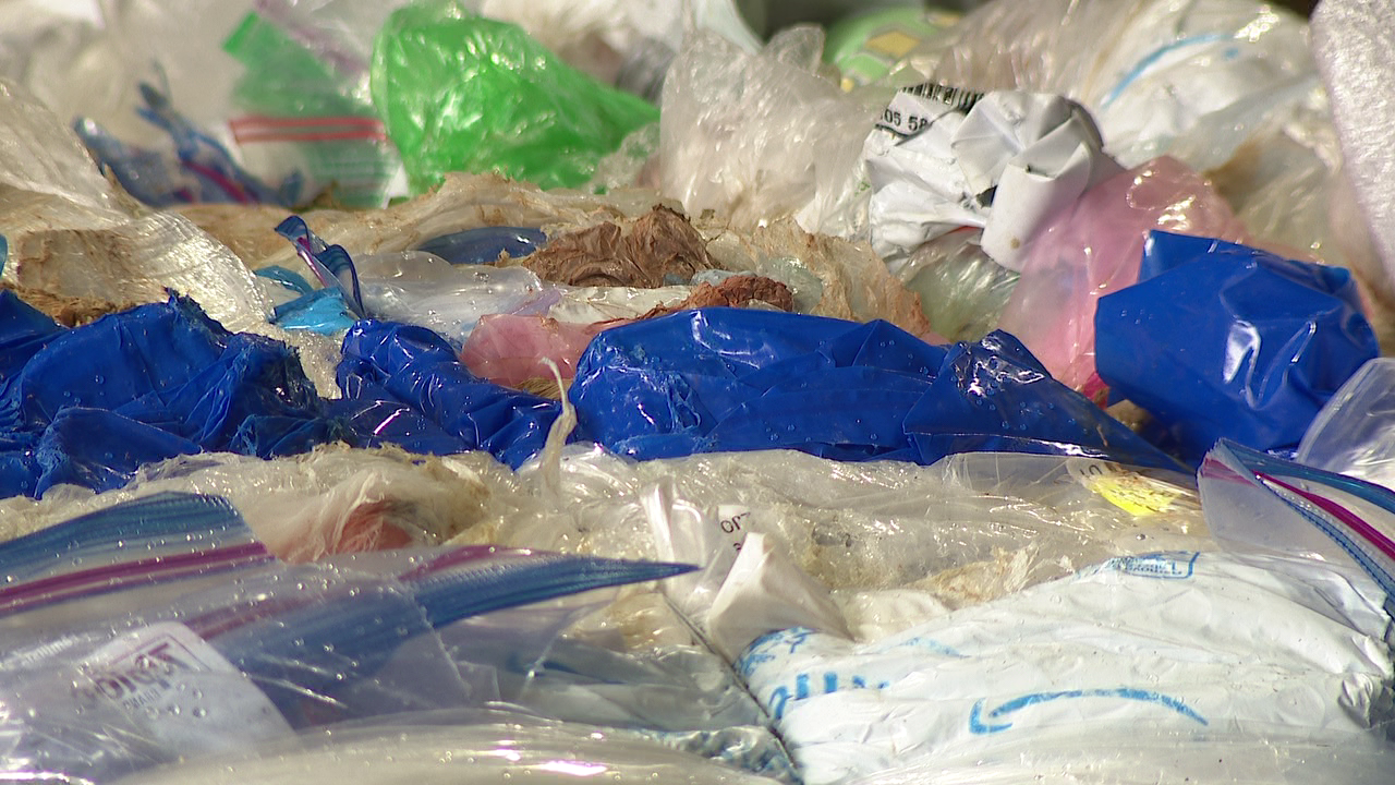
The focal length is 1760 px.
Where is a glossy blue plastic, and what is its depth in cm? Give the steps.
Location: (1229, 343)
Opposite edges: (1099, 341), (1378, 347)
Size in the image = √((1378 - 1099)² + (347 - 341)²) = 279 px
Real size ≈ 14.0 cm
Depth = focal length · real size / size in the image = 1760 · 14.0 / 279 = 88.3 cm
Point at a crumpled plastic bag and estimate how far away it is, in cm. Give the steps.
Location: (828, 393)
Opposite edges: (578, 376), (1172, 463)
Size in the image = √((1172 - 578)² + (463 - 376)²) = 600 px
Real size ≈ 29.0 cm
Depth = focal length · real size / size in the image = 1760 · 29.0 / 600 = 85.1 cm
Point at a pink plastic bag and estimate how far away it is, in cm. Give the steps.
Location: (1105, 260)
Opposite edges: (1024, 341), (1191, 170)
Size in the image = √((1191 - 1024)² + (341 - 170)²) = 239 px
Real size ≈ 13.8 cm
Depth = focal length · real size / size in the image = 1760 · 13.8 / 239 = 101.6 cm
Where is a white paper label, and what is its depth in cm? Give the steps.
Location: (180, 690)
Opposite edges: (85, 660), (289, 732)
Size in the image = √((289 - 85)² + (732 - 660)²) = 216 px
Real size ≈ 7.0 cm
Depth = focal length · real size / size in the image = 1760 · 7.0 / 216 = 57.0 cm
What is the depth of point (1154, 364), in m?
0.906
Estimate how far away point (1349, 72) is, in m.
0.966
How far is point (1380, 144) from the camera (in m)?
0.950
